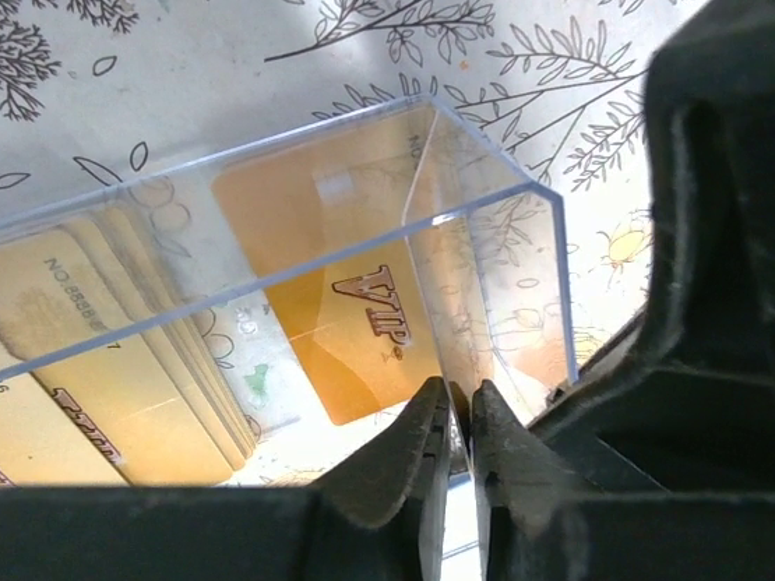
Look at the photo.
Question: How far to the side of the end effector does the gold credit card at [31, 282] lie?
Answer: 9.5 centimetres left

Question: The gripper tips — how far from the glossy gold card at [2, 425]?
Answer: roughly 10.9 centimetres

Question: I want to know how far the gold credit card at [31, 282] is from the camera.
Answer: roughly 13.2 centimetres

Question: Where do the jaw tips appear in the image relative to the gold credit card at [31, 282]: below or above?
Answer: below

